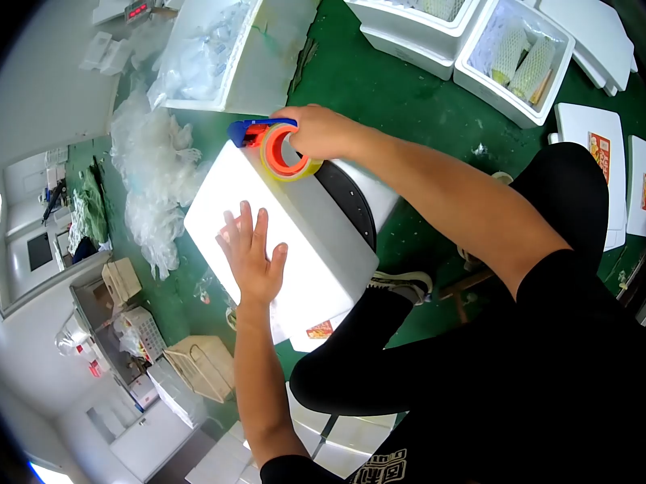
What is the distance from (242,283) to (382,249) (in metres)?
0.516

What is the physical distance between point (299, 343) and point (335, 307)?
2.426 ft

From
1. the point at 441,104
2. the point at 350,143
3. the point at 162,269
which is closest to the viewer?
the point at 350,143

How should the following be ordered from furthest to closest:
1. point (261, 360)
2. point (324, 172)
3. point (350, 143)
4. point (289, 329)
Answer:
point (324, 172)
point (289, 329)
point (261, 360)
point (350, 143)

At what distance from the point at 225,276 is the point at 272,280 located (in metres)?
0.155

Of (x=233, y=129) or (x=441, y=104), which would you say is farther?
(x=441, y=104)

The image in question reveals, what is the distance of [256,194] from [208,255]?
203 mm

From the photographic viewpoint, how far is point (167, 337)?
216.0 centimetres

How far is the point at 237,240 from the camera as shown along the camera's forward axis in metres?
0.419

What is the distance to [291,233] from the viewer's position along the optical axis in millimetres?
377

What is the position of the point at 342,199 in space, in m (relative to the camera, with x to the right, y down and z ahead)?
(0.038, -0.085, 0.495)

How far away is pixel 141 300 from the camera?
2029 mm

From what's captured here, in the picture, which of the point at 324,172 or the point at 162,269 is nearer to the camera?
the point at 324,172

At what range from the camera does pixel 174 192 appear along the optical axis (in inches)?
41.35

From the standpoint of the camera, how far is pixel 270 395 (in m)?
0.318

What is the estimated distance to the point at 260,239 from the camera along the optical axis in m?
0.387

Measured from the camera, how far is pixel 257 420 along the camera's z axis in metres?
0.288

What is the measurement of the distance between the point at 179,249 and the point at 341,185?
1249mm

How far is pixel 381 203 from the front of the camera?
49.9 cm

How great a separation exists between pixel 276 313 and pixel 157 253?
4.127 ft

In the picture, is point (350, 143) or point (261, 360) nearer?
point (350, 143)

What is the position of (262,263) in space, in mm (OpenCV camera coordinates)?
(-99, 35, 393)

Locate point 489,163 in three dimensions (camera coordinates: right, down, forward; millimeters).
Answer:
(468, -224, 564)
